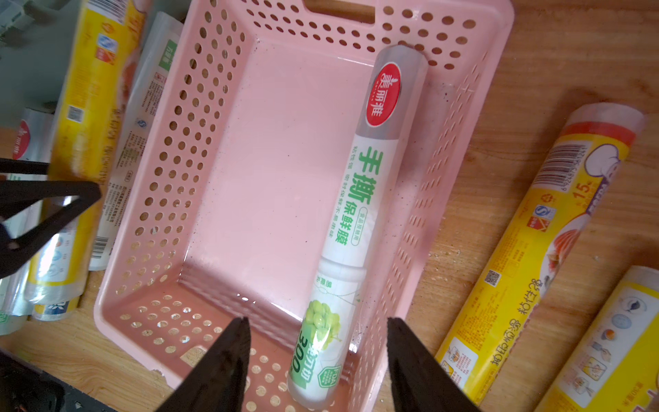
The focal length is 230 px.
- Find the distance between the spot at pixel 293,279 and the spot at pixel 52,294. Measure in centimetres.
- 29.0 cm
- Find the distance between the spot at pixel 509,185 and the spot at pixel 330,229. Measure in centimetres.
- 17.2 cm
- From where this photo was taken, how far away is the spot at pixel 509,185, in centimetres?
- 21.5 cm
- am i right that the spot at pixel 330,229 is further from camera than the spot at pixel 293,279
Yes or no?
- No
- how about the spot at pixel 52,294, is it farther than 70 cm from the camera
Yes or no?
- No
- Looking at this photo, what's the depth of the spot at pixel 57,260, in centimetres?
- 24.9 cm
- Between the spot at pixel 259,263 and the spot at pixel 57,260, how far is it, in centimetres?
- 21.5 cm
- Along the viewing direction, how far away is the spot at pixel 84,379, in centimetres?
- 32.9 cm
